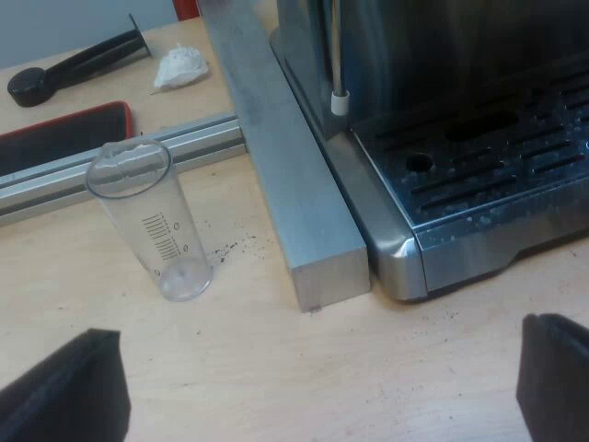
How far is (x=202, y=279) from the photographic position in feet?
1.34

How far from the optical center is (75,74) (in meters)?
0.61

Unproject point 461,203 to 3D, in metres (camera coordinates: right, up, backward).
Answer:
(0.103, 0.021, -0.360)

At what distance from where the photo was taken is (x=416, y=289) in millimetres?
361

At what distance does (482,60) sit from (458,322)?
0.20m

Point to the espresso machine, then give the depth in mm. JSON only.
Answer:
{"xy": [479, 166], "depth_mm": 379}

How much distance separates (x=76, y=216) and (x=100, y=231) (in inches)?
1.32

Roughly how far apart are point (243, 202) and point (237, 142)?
64 millimetres

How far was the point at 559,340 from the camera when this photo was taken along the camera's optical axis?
102mm

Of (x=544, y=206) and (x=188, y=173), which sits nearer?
(x=544, y=206)

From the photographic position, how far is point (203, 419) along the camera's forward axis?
0.35 m

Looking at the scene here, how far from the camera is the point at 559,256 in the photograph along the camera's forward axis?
0.39 m

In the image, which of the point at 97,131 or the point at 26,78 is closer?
the point at 97,131

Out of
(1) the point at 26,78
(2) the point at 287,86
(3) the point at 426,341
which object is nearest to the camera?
(3) the point at 426,341

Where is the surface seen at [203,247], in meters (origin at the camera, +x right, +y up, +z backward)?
(-0.078, -0.010, -0.444)

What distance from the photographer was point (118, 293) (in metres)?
0.43

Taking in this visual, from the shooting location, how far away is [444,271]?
0.36 meters
